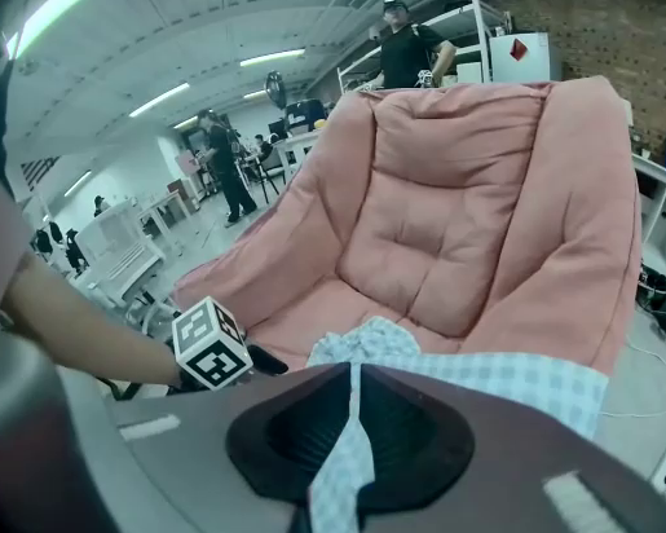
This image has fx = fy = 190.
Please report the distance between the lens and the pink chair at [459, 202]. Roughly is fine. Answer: 31 cm.
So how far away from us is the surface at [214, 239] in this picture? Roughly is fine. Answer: 238 cm.
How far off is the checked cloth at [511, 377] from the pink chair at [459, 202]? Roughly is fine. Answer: 32 cm.
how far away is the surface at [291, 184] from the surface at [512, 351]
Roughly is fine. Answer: 53 cm.
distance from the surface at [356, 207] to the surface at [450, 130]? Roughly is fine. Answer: 28 cm.
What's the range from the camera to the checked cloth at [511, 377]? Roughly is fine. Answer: 10 cm.
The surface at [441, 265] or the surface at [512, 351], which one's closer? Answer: The surface at [512, 351].
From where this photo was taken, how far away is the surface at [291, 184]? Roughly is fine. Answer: 48 cm.
